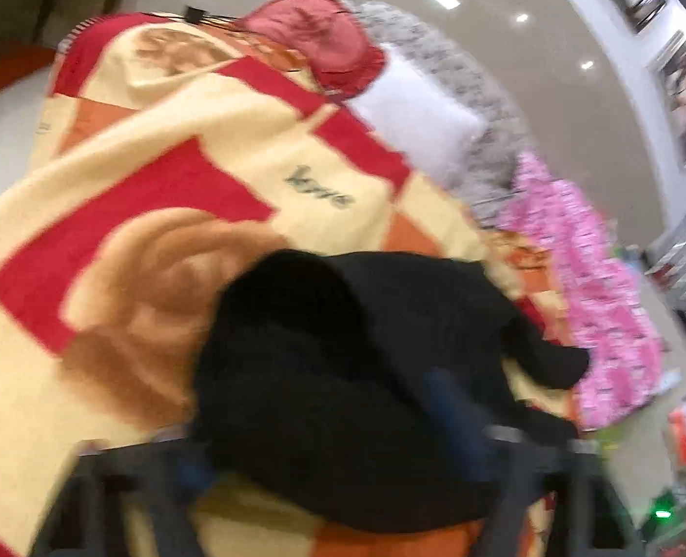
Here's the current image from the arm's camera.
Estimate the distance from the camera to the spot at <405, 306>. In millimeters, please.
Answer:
181
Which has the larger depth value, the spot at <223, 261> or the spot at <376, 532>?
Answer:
spot at <223, 261>
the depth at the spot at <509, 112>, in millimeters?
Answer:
826
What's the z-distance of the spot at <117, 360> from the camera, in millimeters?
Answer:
87
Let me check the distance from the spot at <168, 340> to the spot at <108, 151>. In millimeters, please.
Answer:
116
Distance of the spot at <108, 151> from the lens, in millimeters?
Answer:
119
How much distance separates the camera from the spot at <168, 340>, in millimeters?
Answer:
106
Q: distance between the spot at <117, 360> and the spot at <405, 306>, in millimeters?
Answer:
156
